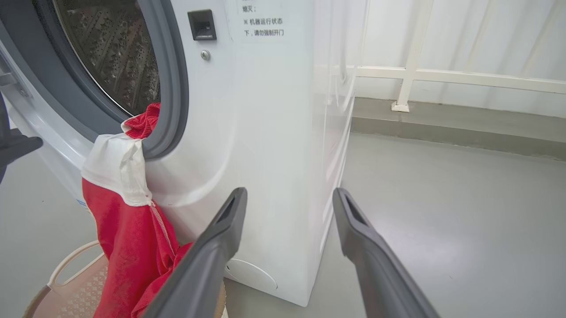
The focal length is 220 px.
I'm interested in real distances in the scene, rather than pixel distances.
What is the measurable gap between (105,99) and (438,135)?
954 mm

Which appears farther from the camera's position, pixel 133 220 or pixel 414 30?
pixel 414 30

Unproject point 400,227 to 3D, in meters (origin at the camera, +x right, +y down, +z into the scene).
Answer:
(0.291, 0.172, 0.531)

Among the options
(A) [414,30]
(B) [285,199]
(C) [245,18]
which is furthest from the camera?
(A) [414,30]

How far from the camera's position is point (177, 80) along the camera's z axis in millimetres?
207

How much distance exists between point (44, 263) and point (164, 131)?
60.3 centimetres

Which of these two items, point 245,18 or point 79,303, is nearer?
point 245,18

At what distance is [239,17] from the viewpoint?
0.453ft

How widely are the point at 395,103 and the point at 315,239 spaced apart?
2.443 ft

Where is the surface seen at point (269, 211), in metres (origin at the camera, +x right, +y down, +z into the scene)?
(-0.015, 0.061, 0.246)

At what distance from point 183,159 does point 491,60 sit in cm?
100.1

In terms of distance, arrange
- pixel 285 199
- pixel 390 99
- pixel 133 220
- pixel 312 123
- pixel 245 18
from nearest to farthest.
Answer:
pixel 245 18 → pixel 312 123 → pixel 285 199 → pixel 133 220 → pixel 390 99

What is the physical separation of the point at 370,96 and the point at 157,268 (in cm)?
91.4

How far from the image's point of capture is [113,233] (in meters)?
0.346

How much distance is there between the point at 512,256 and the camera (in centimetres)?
44.5

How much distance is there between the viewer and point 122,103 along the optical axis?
410mm

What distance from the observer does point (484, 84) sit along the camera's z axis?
0.703 meters

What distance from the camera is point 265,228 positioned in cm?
26.9

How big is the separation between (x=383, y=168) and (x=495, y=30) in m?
0.575

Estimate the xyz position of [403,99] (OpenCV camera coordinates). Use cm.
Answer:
(45.7, -22.2, 81.3)

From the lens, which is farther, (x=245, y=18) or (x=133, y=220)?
(x=133, y=220)

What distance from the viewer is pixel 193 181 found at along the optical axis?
29.8 centimetres

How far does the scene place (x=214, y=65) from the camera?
0.185m
